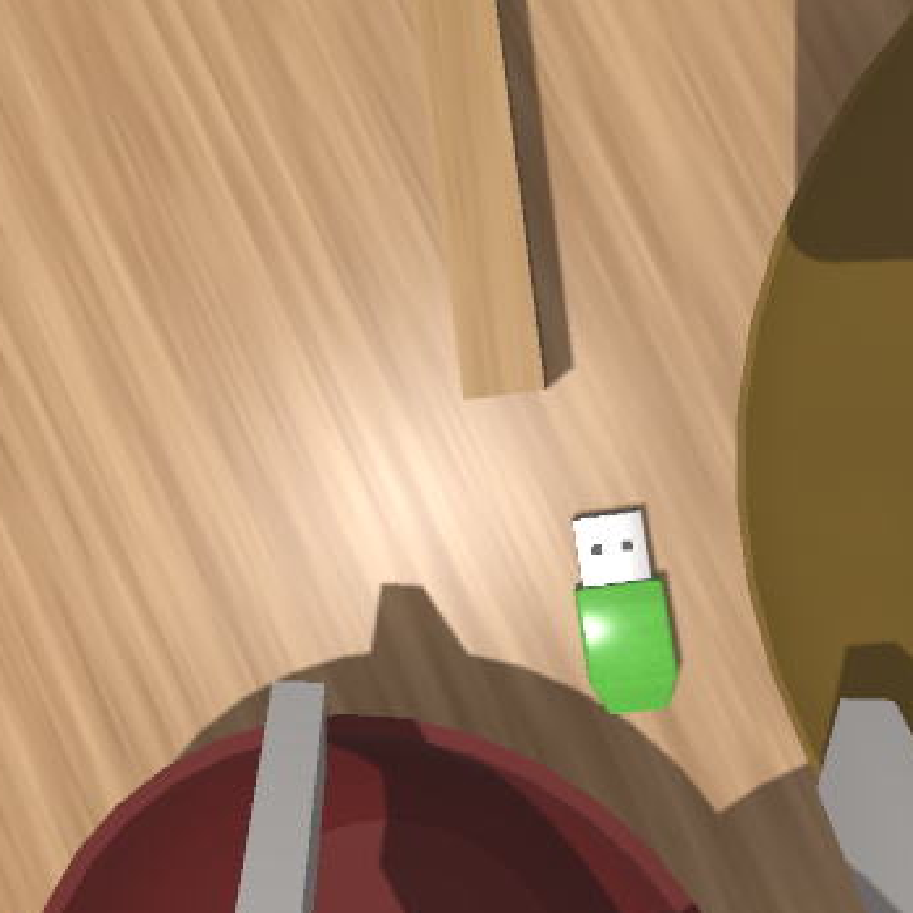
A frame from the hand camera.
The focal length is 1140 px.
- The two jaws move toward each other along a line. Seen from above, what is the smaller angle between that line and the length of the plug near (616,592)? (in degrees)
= 79
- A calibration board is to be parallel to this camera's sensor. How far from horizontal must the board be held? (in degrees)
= 7
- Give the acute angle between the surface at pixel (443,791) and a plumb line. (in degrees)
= 47
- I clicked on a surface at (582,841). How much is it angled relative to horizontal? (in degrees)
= 56
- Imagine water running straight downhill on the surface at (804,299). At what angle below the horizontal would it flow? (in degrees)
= 33
